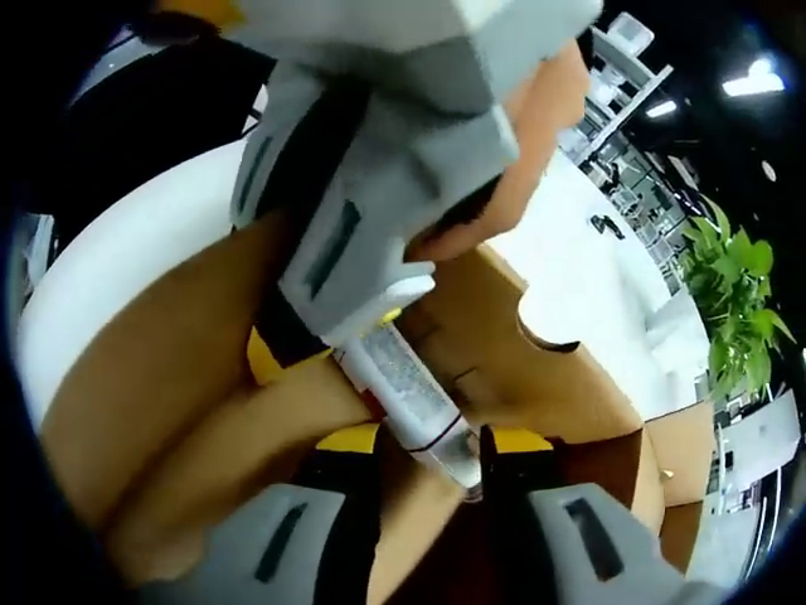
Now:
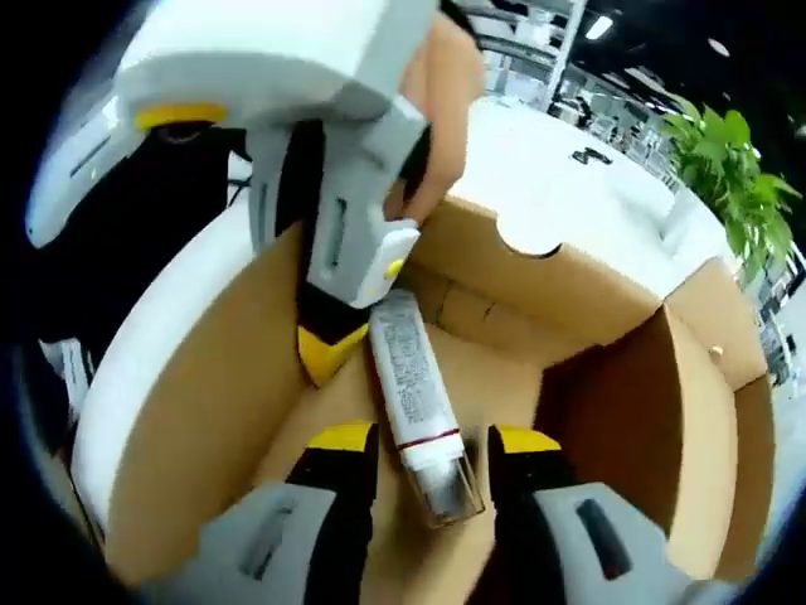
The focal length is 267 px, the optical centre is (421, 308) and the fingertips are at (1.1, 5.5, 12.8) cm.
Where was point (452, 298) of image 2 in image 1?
[431, 343]
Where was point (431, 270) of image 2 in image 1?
[420, 306]
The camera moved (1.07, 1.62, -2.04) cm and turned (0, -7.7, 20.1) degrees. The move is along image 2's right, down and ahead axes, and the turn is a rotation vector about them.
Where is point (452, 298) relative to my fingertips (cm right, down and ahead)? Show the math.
Match in image 1: (431, 343)
Lens distortion: small
With the camera's turn undone = (431, 343) rotated by (0, 7.7, -20.1) degrees = (478, 332)
Shift in y = 332 - 298 = 34 px
Pixels from centre = 332 - 308 = 24 px
Depth = (focal length * move down - pixels from centre * move ahead) / shift = (267 * 1.62 - 24 * (-2.04)) / 34 = (432.54 - (-48.96)) / 34 = 481.5 / 34 = 14.2 cm
Right of the camera = (x - centre x) * depth / focal length = (452 - 421) * 14.2 / 267 = 1.6 cm
Down from the camera = (y - centre y) * depth / focal length = (298 - 308) * 14.2 / 267 = -0.5 cm
From the fingertips = (right, down, depth) - fingertips = (1.6, -0.5, 14.2) - (1.1, 5.5, 12.8) = (0.5, -6.0, 1.4) cm
Between the fingers? no
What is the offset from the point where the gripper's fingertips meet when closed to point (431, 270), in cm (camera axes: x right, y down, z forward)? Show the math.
Match in image 1: (420, 306)
Lens distortion: small
With the camera's turn undone = (420, 306) rotated by (0, 7.7, -20.1) degrees = (455, 300)
Shift in y = 300 - 270 = 30 px
Pixels from centre = 300 - 308 = -8 px
Depth = (focal length * move down - pixels from centre * move ahead) / shift = (267 * 1.62 - (-8) * (-2.04)) / 30 = (432.54 - 16.32) / 30 = 416.22 / 30 = 13.9 cm
Right of the camera = (x - centre x) * depth / focal length = (431 - 421) * 13.9 / 267 = 0.5 cm
Down from the camera = (y - centre y) * depth / focal length = (270 - 308) * 13.9 / 267 = -2.0 cm
From the fingertips = (right, down, depth) - fingertips = (0.5, -2.0, 13.9) - (1.1, 5.5, 12.8) = (-0.6, -7.5, 1.1) cm
Between the fingers? no
